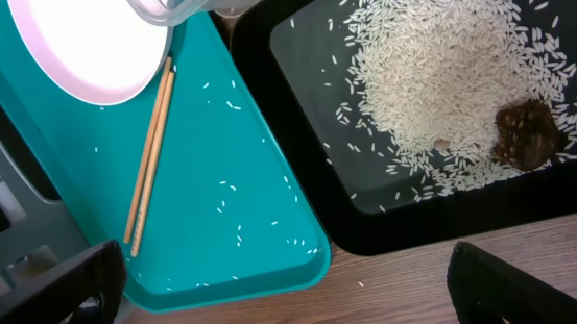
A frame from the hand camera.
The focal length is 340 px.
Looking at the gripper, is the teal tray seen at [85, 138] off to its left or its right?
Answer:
Left for the teal tray seen at [85, 138].
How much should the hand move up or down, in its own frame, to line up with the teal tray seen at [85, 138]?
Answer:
The TCP, moving up or down in the gripper frame to center on the teal tray seen at [85, 138], needs to go 85 millimeters down.
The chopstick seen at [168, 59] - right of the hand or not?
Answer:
No.
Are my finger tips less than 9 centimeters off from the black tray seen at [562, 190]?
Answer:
No.
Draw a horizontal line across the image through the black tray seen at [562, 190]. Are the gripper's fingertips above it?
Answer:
No.
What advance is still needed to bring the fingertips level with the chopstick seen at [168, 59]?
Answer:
Something like 217 millimeters.
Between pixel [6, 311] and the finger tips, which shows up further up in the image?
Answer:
In the image, the finger tips appear further up.
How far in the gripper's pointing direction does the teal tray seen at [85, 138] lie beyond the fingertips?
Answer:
Around 262 millimeters to go.
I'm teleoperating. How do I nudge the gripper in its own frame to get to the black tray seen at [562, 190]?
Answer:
It's 172 millimeters to the right, 47 millimeters down and 105 millimeters forward in the gripper's frame.
